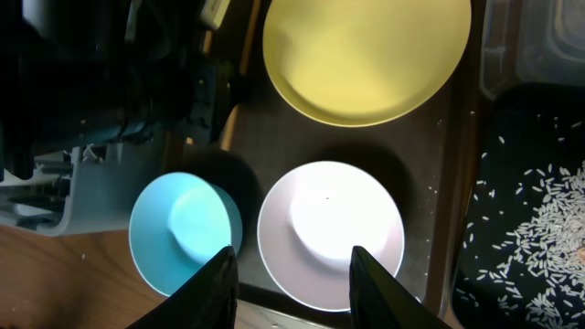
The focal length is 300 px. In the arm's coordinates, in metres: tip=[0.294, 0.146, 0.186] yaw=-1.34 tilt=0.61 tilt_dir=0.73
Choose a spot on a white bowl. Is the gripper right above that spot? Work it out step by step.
White bowl: at (329, 228)
Where the gripper would land: (356, 220)
Offset right in the picture ≈ -0.026 m
Offset up in the picture ≈ -0.008 m
Picture right, in the arm's axes = (cos(yaw), sin(yaw)) = (cos(-1.34), sin(-1.34)) = (0.229, -0.973)
Picture up, in the arm's axes = (-sin(yaw), cos(yaw)) = (0.973, 0.229)
Move = offset right × picture right + offset up × picture up = -0.026 × (0.229, -0.973) + (-0.008) × (0.973, 0.229) = (-0.014, 0.023) m
New position = tip + move = (0.294, 0.146) + (-0.014, 0.023) = (0.280, 0.169) m
Length of the move = √((-0.014)² + 0.023²) = 0.027 m
Lined up (within 0.02 m)? 0.027 ≥ 0.02, so no
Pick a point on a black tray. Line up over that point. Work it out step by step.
Black tray: at (525, 146)
Where the gripper would land: (356, 220)
Offset right in the picture ≈ 0.136 m
Offset up in the picture ≈ 0.064 m
Picture right, in the arm's axes = (cos(yaw), sin(yaw)) = (cos(-1.34), sin(-1.34)) = (0.229, -0.973)
Picture up, in the arm's axes = (-sin(yaw), cos(yaw)) = (0.973, 0.229)
Move = offset right × picture right + offset up × picture up = 0.136 × (0.229, -0.973) + 0.064 × (0.973, 0.229) = (0.093, -0.118) m
New position = tip + move = (0.294, 0.146) + (0.093, -0.118) = (0.387, 0.028) m
Length of the move = √(0.093² + (-0.118)²) = 0.150 m
Already lined up (within 0.02 m)? 0.150 ≥ 0.02, so no
